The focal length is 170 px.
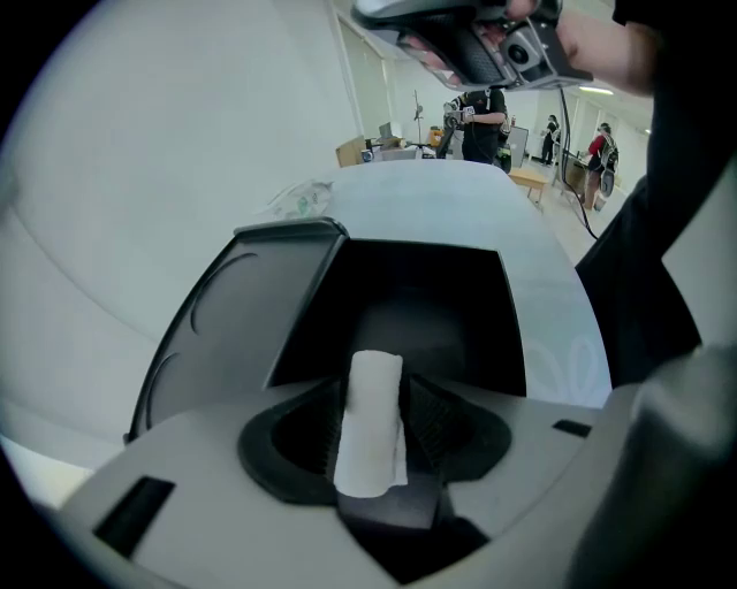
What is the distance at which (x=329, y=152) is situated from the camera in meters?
0.896

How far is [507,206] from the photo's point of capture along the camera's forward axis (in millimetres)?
233

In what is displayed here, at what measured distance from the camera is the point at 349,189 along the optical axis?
13.86 inches

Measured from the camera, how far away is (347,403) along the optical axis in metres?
0.089

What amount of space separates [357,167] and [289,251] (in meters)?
0.476

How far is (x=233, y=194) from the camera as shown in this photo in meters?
0.421

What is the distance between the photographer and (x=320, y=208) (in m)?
0.298

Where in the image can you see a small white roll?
(371, 420)

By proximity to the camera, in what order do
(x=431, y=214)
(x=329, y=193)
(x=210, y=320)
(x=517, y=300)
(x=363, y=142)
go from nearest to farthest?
(x=210, y=320) < (x=517, y=300) < (x=431, y=214) < (x=329, y=193) < (x=363, y=142)

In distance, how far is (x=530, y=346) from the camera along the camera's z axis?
0.381 feet

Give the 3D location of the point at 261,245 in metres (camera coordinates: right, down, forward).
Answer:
(-0.104, -0.046, 0.147)

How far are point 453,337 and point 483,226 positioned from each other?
0.578 ft

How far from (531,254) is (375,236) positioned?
206 mm

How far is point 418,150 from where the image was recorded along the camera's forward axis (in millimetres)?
1489

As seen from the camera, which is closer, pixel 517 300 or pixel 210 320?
pixel 210 320

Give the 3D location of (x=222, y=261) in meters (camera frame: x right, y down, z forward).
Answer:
(-0.155, -0.034, 0.148)

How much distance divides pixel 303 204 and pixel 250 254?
0.508ft

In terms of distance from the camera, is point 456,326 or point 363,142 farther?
point 363,142
